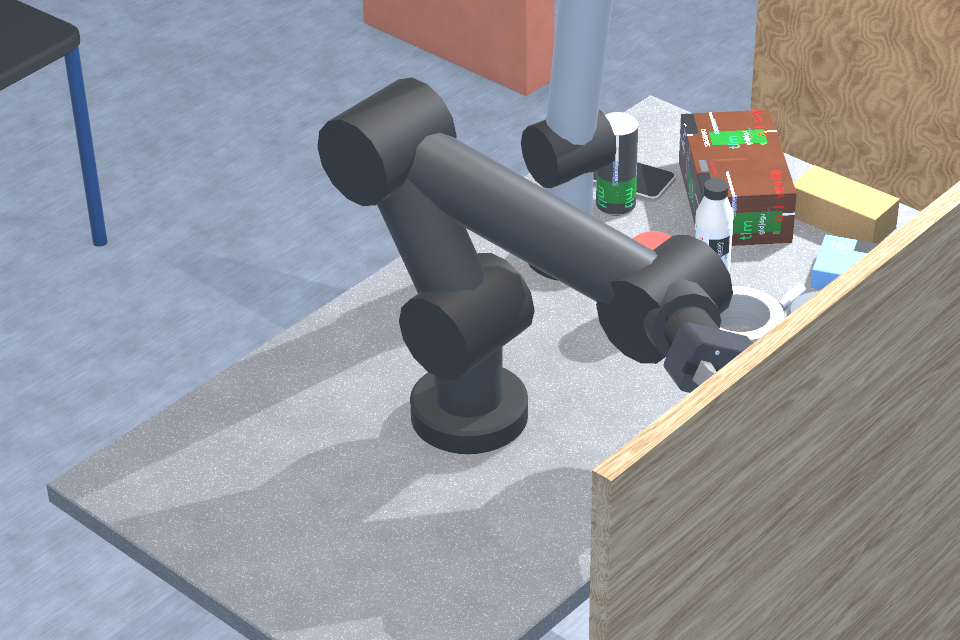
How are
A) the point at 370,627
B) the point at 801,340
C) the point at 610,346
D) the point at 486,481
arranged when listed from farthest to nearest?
the point at 610,346 > the point at 486,481 > the point at 370,627 > the point at 801,340

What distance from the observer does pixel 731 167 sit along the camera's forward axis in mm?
2828

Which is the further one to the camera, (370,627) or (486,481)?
(486,481)

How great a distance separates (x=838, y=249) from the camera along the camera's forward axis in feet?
9.069

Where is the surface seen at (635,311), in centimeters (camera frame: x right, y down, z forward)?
(17.1, -0.9, 238.4)

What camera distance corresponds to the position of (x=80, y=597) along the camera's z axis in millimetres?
3391

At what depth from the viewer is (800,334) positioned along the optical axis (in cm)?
188.3

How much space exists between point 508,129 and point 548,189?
1.744 metres

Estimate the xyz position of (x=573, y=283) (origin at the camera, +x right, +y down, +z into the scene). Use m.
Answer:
(0.104, -0.040, 2.405)

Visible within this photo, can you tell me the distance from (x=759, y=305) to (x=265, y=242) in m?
1.674

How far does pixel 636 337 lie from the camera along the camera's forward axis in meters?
2.404

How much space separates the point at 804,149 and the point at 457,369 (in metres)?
1.108

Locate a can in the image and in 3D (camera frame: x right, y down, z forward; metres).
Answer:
[620,170], at (0.184, -0.195, 2.834)

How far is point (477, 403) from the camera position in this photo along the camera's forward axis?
98.14 inches

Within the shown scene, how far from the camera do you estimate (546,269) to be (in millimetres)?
2406

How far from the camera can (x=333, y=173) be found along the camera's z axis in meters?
2.407

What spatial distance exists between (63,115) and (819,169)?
2121 millimetres

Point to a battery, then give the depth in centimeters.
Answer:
[792, 295], 271.5 centimeters
